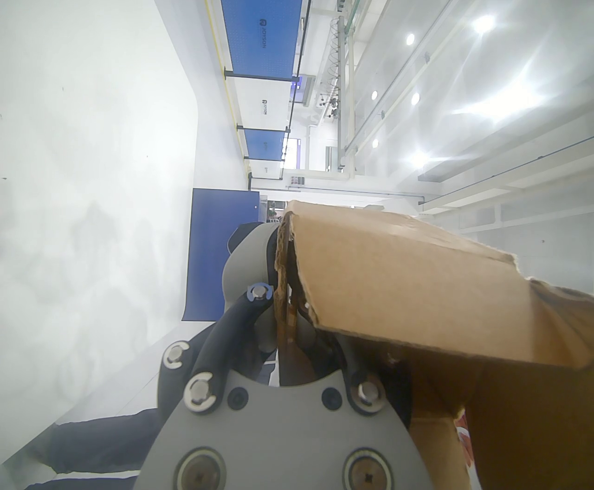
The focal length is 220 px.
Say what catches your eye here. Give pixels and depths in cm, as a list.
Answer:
- carton (408,297): 6.9 cm

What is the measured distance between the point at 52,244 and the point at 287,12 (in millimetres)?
3361

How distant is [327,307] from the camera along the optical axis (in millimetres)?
65

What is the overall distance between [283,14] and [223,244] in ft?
10.154

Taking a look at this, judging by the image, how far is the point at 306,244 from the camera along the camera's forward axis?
80 mm

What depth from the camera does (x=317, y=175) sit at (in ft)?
19.462

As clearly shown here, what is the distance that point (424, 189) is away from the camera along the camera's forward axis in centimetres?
540.8

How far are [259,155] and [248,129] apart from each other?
0.877m

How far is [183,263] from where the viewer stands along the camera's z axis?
56.1 centimetres

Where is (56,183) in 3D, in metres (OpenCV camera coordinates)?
(-0.230, -0.060, 0.204)

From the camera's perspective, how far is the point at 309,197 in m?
6.069

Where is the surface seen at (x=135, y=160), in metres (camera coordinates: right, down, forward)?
(-0.239, -0.131, 0.336)

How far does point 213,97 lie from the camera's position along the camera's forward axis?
2.838 meters

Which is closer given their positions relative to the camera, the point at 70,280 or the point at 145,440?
the point at 70,280

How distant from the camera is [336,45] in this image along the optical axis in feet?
16.547

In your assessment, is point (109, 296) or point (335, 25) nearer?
point (109, 296)

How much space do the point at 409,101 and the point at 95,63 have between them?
5811 millimetres

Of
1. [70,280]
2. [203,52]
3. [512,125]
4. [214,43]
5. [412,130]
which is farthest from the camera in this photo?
[412,130]
